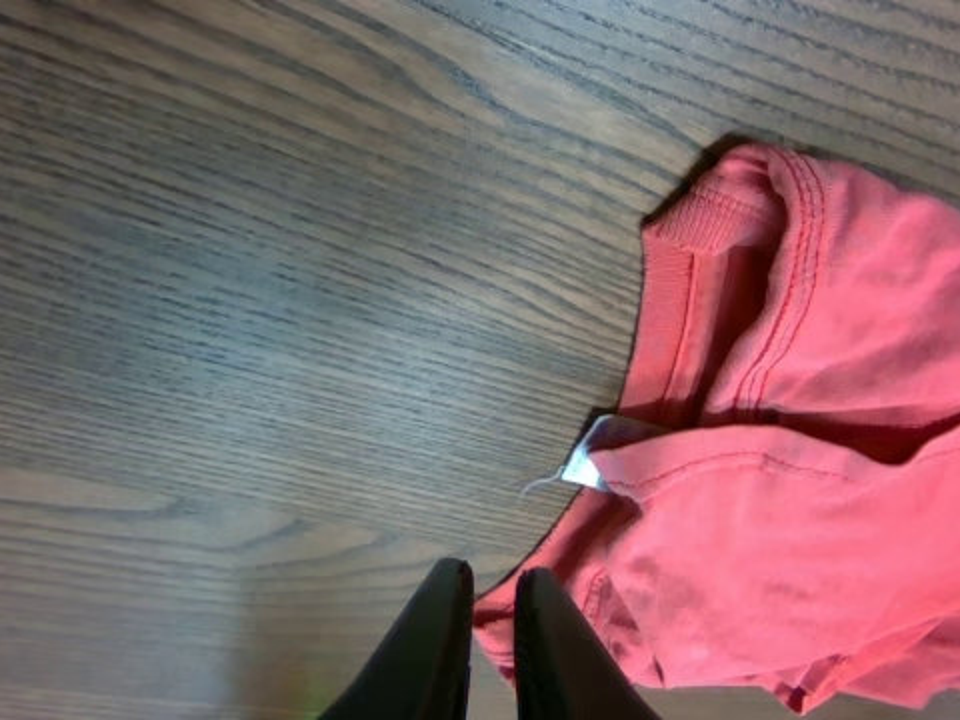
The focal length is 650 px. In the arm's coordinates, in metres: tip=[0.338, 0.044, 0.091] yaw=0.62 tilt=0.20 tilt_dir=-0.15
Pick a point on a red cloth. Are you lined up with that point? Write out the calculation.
Red cloth: pixel (837, 541)
Going straight down, the gripper lands at: (444, 283)
Error right in the picture: about 0.143 m
Error up in the picture: about -0.111 m
Picture right, in the arm's axes = (cos(yaw), sin(yaw)) = (cos(0.62), sin(0.62)) = (0.814, 0.581)
Picture up, in the arm's axes = (-sin(yaw), cos(yaw)) = (-0.581, 0.814)
Move = error right * picture right + error up * picture up = 0.143 * (0.814, 0.581) + (-0.111) * (-0.581, 0.814) = (0.181, -0.007) m
Goal = tip + move = (0.338, 0.044) + (0.181, -0.007) = (0.519, 0.037) m
Distance to move = sqrt(0.181^2 + (-0.007)^2) = 0.181 m
Lined up (within 0.02 m)? 0.181 >= 0.02, so no
